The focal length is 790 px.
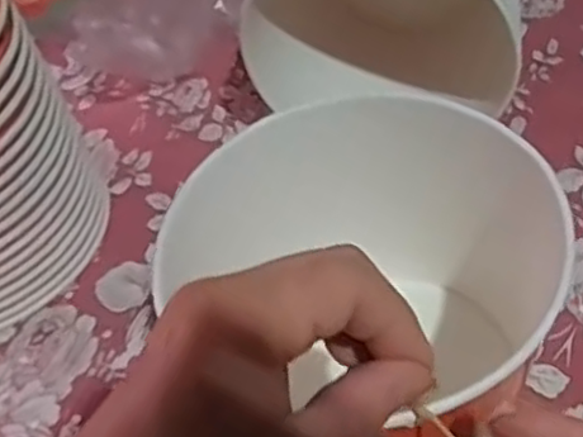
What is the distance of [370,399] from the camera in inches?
9.12

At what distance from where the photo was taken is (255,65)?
0.487m

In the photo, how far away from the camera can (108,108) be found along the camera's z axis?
1.997ft

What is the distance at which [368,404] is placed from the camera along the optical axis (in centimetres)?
23.1

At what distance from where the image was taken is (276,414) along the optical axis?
0.219 meters

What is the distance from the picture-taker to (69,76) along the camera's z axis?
64.6 cm

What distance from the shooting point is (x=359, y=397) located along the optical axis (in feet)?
0.755

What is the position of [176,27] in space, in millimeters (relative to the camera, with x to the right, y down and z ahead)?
(-83, -147, 612)

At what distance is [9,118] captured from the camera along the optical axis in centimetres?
43.2

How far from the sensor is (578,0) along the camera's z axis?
1.959 feet

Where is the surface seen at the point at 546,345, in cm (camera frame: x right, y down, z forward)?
(14.0, 6.8, 41.5)
